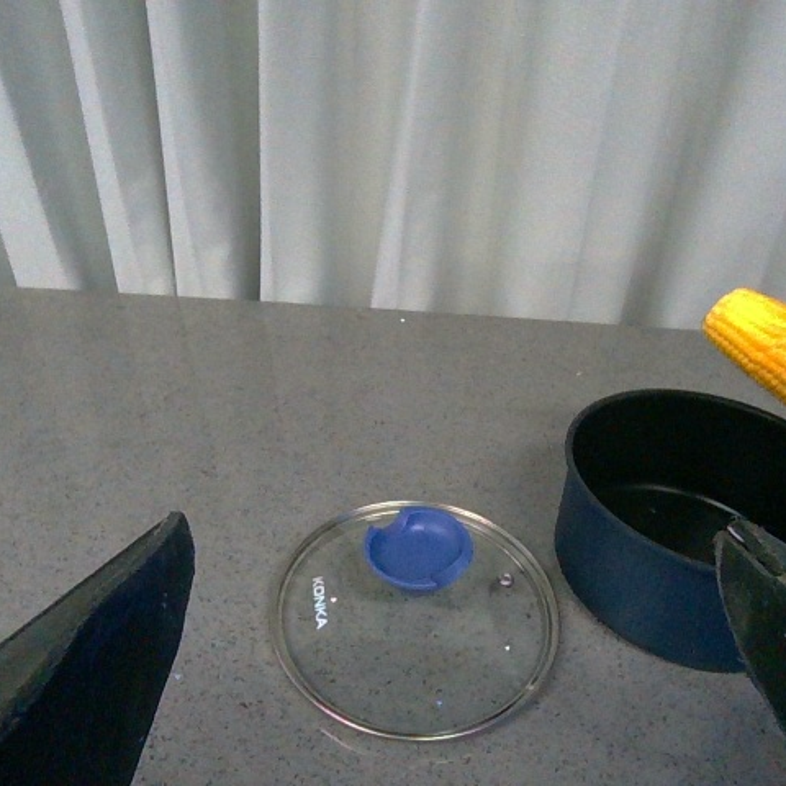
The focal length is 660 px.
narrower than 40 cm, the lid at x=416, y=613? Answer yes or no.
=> Yes.
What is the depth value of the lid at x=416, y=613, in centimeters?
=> 39 cm.
